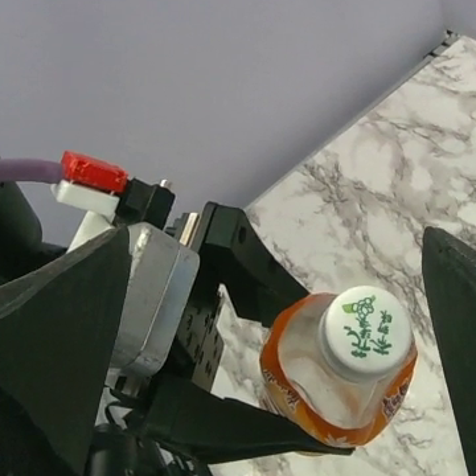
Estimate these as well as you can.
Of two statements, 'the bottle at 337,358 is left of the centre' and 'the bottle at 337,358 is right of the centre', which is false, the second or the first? the first
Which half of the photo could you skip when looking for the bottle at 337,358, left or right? left
